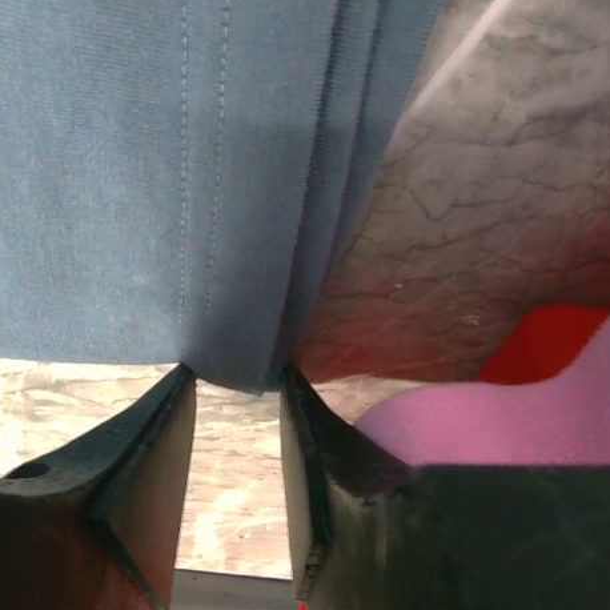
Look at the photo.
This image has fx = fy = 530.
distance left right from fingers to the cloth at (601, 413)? Should be 5.7 cm right.
